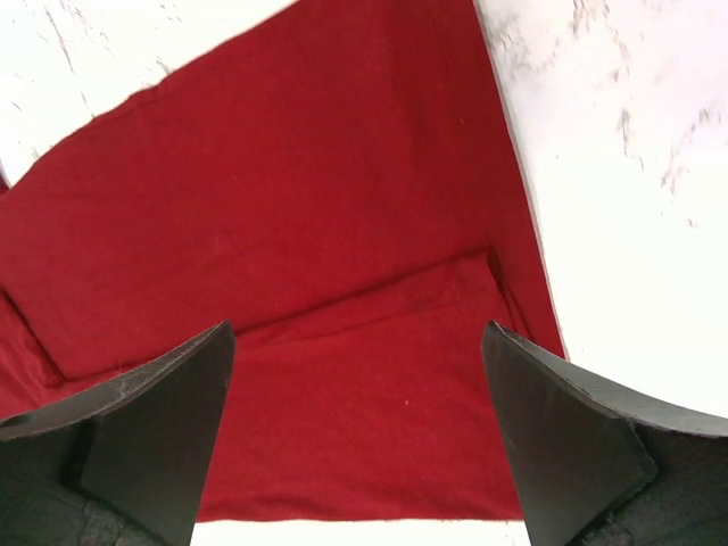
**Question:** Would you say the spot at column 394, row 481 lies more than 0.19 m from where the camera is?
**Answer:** yes

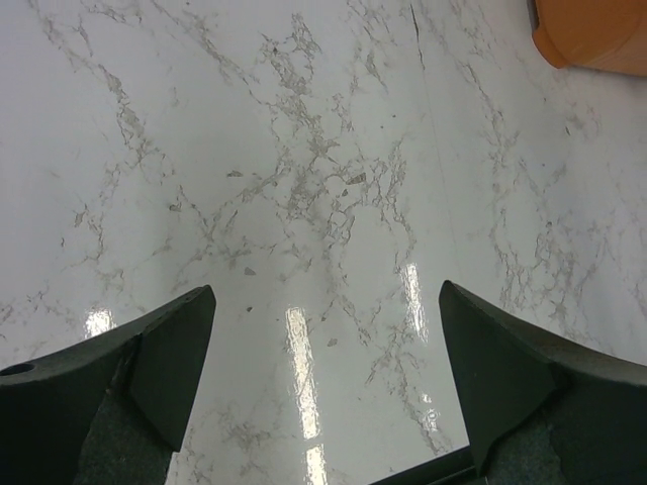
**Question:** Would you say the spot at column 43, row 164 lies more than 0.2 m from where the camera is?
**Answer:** yes

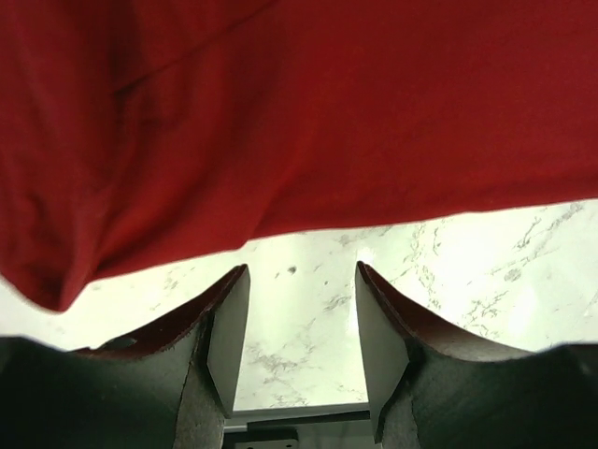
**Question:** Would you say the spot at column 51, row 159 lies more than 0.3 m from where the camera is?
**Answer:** no

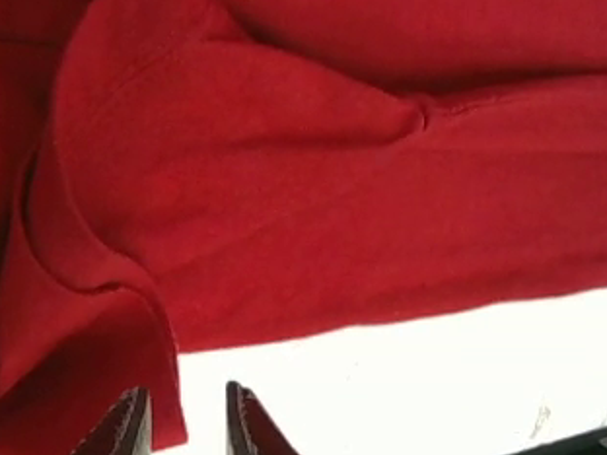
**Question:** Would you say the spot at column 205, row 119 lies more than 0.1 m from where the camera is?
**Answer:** yes

